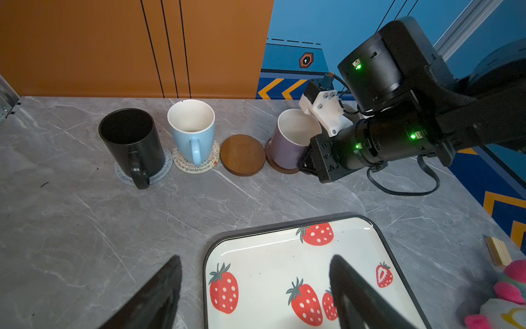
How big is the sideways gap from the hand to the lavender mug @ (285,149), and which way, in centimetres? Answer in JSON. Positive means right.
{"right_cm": 6.0}
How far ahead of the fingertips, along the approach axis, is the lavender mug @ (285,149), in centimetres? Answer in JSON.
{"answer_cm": 26.2}
